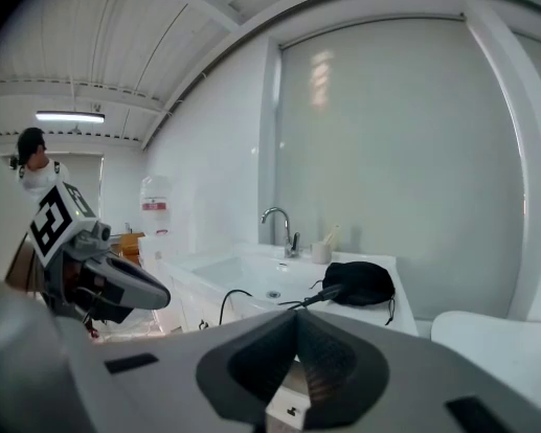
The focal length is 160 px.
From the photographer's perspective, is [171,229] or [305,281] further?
[171,229]

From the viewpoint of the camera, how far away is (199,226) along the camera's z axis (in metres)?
1.461

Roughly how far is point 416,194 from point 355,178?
333mm

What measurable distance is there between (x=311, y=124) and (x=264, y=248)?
0.833m

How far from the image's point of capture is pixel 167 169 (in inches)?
83.20

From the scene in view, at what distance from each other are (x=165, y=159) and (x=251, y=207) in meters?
2.093

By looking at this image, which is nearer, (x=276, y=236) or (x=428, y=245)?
(x=428, y=245)

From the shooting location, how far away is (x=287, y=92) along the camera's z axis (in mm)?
1041

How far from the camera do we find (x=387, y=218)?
2.204 ft

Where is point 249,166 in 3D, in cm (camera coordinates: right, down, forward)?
(-14.2, -33.1, 104.6)

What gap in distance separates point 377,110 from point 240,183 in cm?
96.9

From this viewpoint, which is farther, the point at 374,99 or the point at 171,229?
the point at 171,229

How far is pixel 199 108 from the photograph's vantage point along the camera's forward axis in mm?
1620

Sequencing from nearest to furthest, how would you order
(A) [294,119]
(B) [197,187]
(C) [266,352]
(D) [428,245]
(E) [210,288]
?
1. (C) [266,352]
2. (E) [210,288]
3. (D) [428,245]
4. (A) [294,119]
5. (B) [197,187]

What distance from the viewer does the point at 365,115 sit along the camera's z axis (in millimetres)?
726

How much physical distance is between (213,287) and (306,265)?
41.1 centimetres

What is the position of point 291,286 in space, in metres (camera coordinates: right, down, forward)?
(0.095, 0.334, 0.707)

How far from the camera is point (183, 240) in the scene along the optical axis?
168.8 cm

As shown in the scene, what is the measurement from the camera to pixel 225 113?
49.61 inches

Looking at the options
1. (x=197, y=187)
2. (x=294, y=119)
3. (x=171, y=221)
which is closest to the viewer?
(x=294, y=119)

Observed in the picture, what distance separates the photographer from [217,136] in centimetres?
131.5

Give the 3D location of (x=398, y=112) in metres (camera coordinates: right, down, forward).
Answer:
(0.665, -0.594, 0.616)

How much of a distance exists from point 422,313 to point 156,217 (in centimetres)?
194.4
